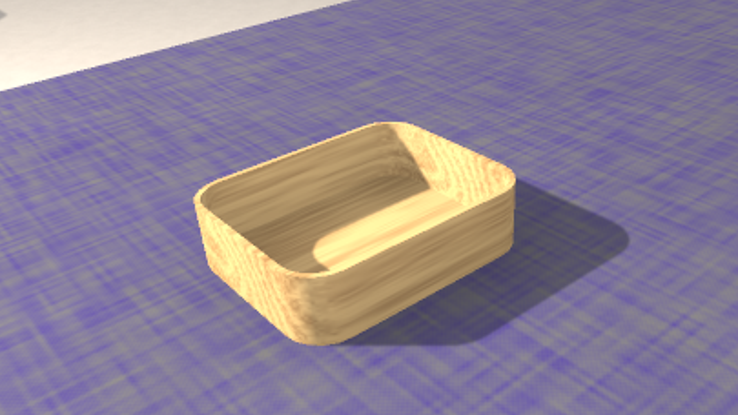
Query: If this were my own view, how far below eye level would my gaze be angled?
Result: 30°
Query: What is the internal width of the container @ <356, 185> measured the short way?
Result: 94 mm
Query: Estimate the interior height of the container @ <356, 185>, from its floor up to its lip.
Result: 30 mm
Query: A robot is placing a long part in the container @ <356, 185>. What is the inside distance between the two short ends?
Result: 116 mm
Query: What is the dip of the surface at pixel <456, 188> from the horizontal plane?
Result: 89°
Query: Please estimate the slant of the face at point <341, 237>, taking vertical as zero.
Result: 90°
